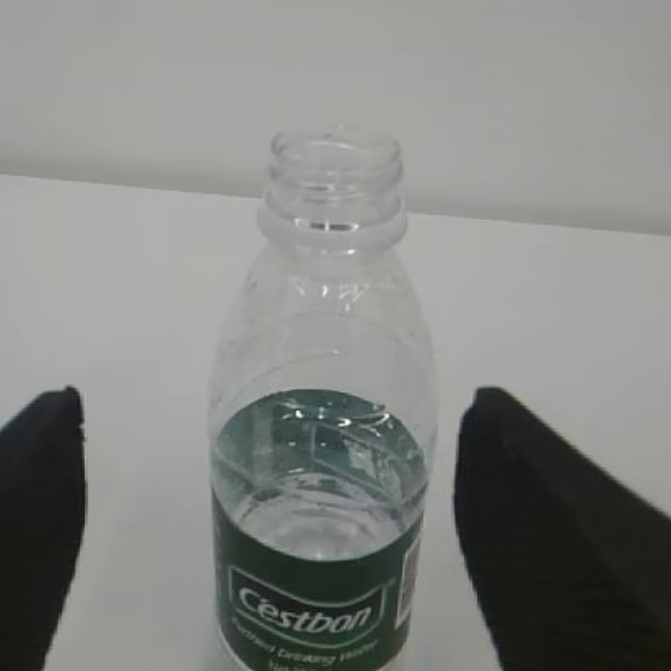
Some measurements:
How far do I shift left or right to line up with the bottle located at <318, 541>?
right 12 millimeters
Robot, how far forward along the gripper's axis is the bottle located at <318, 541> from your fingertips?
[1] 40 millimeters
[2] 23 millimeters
1
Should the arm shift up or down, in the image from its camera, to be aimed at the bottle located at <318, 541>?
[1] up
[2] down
2
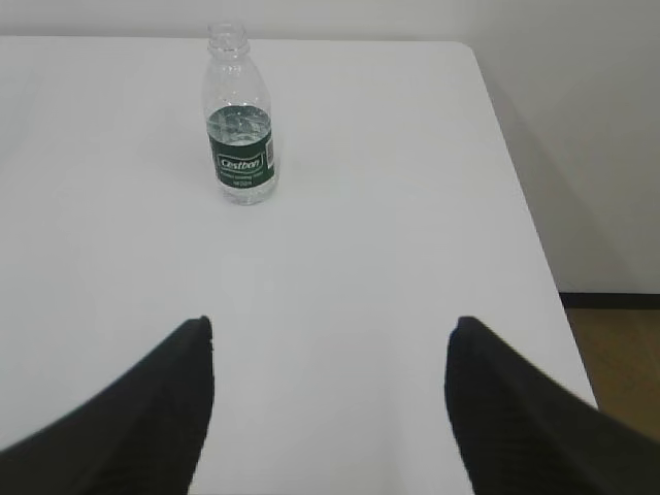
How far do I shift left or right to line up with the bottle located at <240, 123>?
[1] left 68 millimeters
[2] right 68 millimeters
1
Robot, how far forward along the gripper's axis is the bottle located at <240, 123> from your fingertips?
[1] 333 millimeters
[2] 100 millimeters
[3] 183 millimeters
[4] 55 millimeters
1
